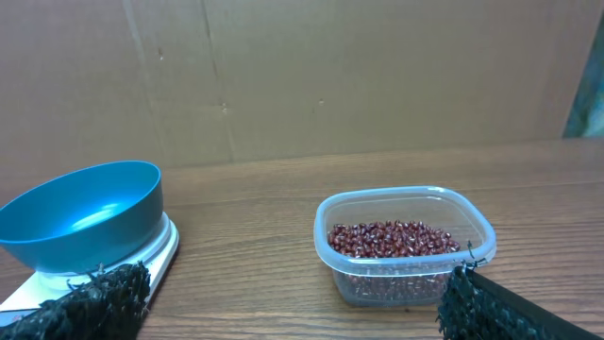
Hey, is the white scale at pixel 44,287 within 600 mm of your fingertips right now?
yes
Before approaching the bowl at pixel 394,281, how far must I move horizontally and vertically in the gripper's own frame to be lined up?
right: 81 mm / down: 127 mm
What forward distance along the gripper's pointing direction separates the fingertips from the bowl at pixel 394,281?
about 128 mm
